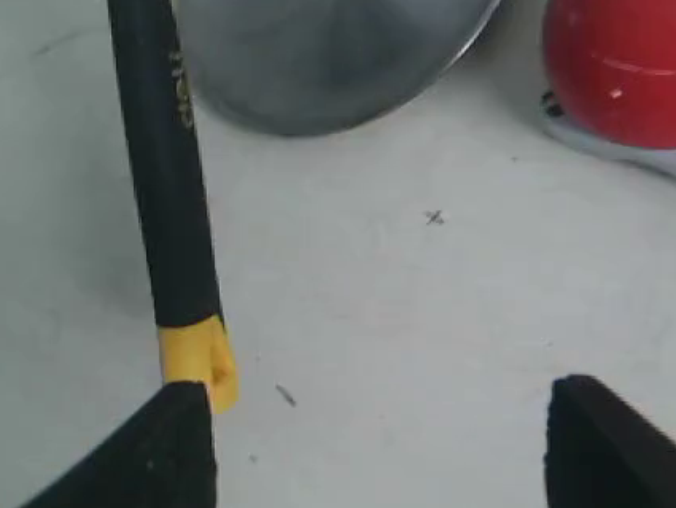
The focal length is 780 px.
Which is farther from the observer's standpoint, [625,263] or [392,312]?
[392,312]

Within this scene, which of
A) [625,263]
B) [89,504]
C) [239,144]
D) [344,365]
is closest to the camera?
[89,504]

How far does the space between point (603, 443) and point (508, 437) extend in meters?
0.209

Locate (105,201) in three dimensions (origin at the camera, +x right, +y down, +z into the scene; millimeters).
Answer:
(-133, -30, 456)

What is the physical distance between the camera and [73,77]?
49.9 centimetres

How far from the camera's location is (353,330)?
0.344m

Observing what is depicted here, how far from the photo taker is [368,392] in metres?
0.334

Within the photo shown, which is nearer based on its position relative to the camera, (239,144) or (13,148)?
(239,144)

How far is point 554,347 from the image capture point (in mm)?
293

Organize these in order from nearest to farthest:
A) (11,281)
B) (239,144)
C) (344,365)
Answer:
(344,365)
(239,144)
(11,281)

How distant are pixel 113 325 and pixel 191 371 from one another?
166 mm

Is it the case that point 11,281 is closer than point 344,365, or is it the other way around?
point 344,365

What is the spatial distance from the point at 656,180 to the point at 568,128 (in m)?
0.038

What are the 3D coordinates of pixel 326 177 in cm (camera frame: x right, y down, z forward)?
(-0.5, -3.6, 37.1)

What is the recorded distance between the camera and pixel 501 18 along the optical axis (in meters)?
0.337

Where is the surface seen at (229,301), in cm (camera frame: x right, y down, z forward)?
(-5.3, 2.3, 38.7)

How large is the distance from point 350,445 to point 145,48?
17.8 centimetres

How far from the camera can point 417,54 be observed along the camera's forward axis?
352 mm

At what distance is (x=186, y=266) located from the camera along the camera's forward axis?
0.888 ft

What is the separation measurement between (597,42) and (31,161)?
37.6cm

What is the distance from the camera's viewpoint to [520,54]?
328 millimetres

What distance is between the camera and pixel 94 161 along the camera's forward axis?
46.9 cm

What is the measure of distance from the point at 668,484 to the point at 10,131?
0.515 metres
